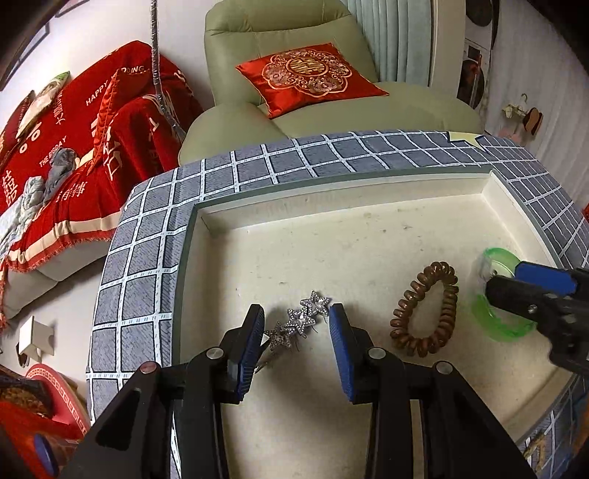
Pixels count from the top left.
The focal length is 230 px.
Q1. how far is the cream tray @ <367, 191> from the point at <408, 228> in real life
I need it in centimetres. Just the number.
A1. 4.4

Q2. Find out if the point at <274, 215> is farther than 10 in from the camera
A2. no

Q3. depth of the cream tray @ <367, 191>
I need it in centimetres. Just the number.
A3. 16.9

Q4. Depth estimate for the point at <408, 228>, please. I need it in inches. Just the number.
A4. 6.4

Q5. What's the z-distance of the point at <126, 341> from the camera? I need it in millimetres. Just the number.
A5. 126

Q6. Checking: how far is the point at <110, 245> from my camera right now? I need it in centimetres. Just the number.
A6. 18.8

